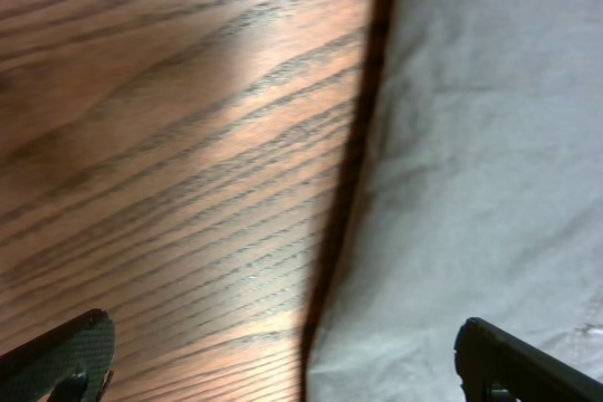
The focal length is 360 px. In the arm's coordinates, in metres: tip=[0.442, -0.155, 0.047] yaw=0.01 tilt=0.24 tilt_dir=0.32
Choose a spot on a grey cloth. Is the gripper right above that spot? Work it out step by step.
Grey cloth: at (498, 228)
Spot straight below the gripper: (254, 237)
Offset right in the image: about 0.116 m
Offset up in the image: about -0.007 m (measured in the arm's xy plane; from this camera angle, the point appears above the landing spot)
Image right, in the arm's axes = (cos(yaw), sin(yaw)) = (cos(0.01), sin(0.01)) = (1.000, 0.010)
Image up, in the arm's axes = (-sin(yaw), cos(yaw)) = (-0.010, 1.000)
Move = offset right * image right + offset up * image up = 0.116 * (1.000, 0.010) + (-0.007) * (-0.010, 1.000) = (0.116, -0.006) m
Target = tip + move = (0.442, -0.155) + (0.116, -0.006) = (0.558, -0.161) m
Distance to move = sqrt(0.116^2 + (-0.006)^2) = 0.116 m
Lined up (within 0.02 m)? 0.116 >= 0.02, so no
